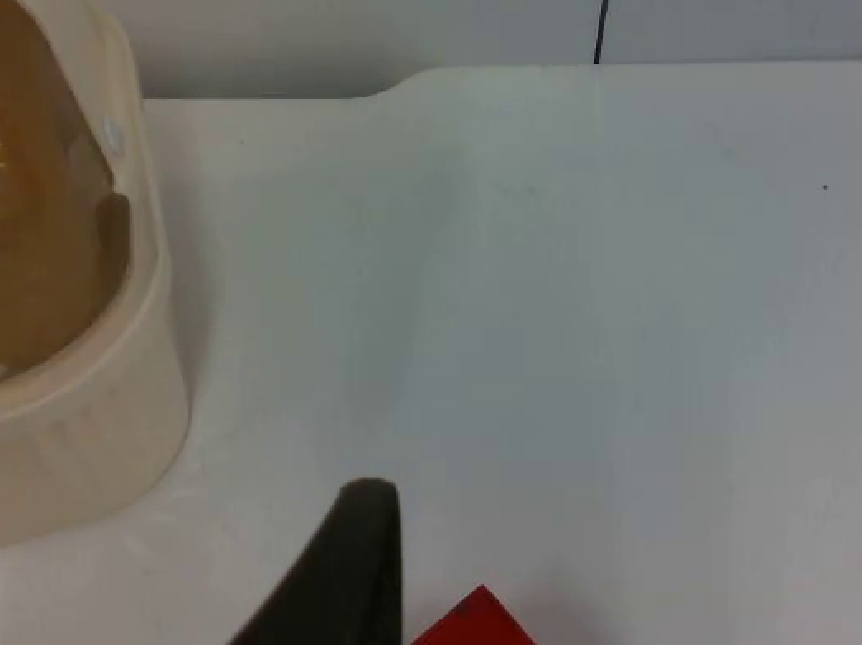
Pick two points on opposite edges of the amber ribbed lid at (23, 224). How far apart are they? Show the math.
Actual size: about 13.6 cm
Edge pixels: (23, 10), (23, 370)
Size in the image = 370 - 10 = 360 px
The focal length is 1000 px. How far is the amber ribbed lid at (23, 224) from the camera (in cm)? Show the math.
Depth = focal length * actual size / size in the image = 1000 * 13.6 / 360 = 37.8 cm
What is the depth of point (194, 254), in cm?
58.9
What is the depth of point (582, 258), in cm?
58.3
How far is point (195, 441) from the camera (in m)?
0.515
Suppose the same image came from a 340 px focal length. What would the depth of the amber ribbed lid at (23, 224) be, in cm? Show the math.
Depth = focal length * actual size / size in the image = 340 * 13.6 / 360 = 12.8 cm
